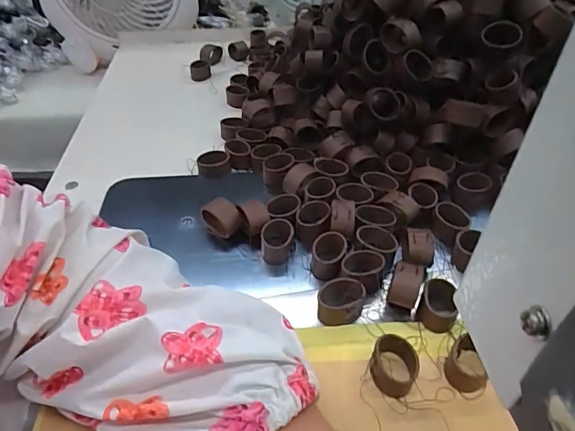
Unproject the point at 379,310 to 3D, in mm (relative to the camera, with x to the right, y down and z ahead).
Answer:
(63, 64, 295)

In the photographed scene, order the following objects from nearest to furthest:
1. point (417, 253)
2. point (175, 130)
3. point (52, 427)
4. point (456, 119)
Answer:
1. point (52, 427)
2. point (417, 253)
3. point (456, 119)
4. point (175, 130)

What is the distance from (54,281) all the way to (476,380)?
0.24m

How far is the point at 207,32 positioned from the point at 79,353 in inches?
25.09

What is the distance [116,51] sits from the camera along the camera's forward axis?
0.68 m

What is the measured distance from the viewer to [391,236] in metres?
0.32

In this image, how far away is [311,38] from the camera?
45.9 centimetres

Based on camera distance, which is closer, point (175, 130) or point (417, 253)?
point (417, 253)

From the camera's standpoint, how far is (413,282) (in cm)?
28.7

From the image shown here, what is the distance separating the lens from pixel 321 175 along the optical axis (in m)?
0.37

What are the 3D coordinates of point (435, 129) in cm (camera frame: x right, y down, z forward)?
(13.6, -7.9, 39.8)

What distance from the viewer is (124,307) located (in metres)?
0.21

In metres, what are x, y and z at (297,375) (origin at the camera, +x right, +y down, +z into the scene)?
(0.005, 0.077, 0.208)

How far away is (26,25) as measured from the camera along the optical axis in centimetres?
70.7

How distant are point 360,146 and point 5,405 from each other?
32.5 cm

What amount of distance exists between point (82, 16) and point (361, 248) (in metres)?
0.60

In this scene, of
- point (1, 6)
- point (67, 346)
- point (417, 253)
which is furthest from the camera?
point (1, 6)

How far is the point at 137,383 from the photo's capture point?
199 millimetres

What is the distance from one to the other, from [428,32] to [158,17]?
18.42 inches

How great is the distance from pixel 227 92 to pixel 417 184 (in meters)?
0.27

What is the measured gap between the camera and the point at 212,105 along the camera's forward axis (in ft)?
1.78

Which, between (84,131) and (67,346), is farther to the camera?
(84,131)

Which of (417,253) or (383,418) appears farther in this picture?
(417,253)
